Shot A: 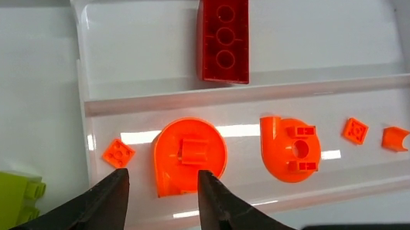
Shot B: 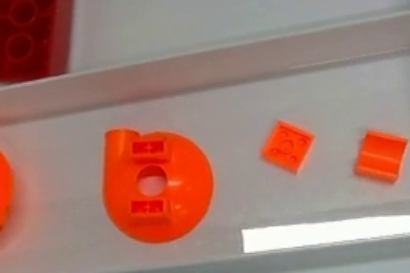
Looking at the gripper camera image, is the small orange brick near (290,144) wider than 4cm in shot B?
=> no
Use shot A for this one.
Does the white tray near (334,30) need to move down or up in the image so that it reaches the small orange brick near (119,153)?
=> down
